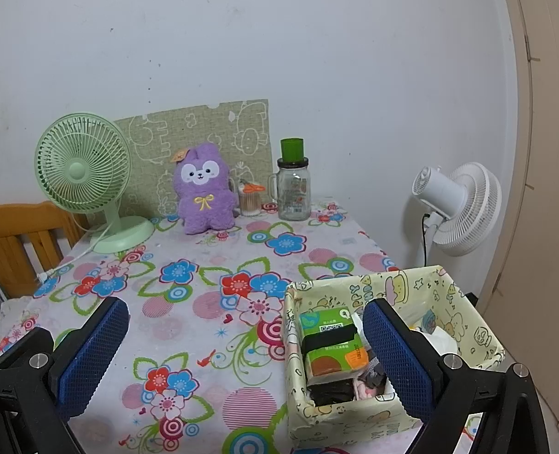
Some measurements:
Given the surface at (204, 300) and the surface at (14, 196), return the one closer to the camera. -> The surface at (204, 300)
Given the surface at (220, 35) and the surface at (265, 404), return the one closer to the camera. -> The surface at (265, 404)
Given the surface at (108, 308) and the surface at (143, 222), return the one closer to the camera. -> The surface at (108, 308)
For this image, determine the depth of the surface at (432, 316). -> 29.9 cm
